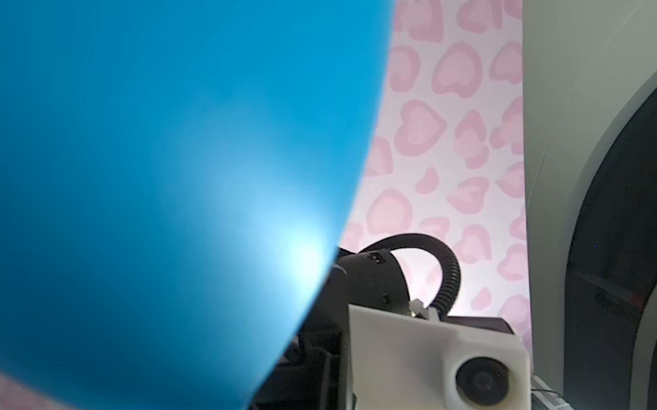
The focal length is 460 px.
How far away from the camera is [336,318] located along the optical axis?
205mm

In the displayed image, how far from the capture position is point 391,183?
69.4 centimetres

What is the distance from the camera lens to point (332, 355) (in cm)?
18.7

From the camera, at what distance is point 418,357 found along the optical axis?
219 mm

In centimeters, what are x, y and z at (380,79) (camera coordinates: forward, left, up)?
(6.6, -0.6, 1.6)

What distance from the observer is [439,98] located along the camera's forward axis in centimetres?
68.3

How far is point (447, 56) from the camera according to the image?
2.198 feet

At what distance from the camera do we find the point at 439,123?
69.3 centimetres

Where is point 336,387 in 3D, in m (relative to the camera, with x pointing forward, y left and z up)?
(0.176, -0.002, -0.065)

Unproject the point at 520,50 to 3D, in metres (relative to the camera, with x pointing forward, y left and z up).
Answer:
(0.700, -0.248, 0.195)

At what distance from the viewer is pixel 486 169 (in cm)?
73.6

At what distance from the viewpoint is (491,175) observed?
74.1 centimetres
